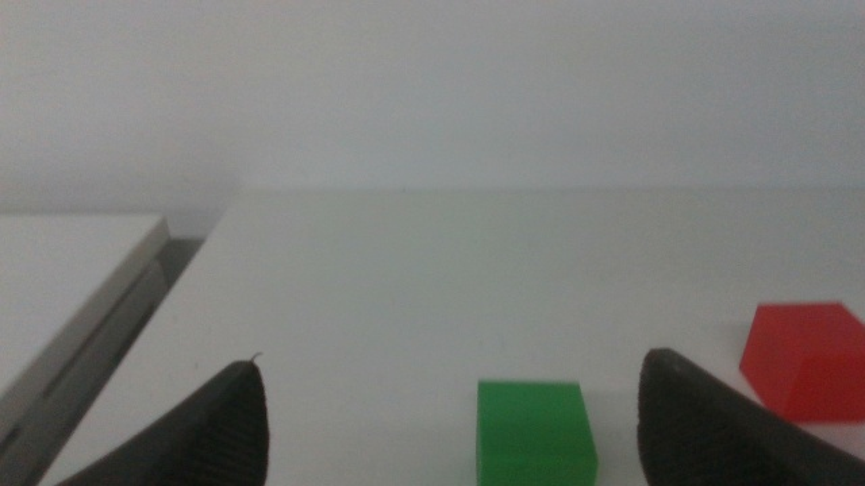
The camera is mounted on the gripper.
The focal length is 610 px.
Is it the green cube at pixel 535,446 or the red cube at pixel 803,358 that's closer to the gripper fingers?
the green cube
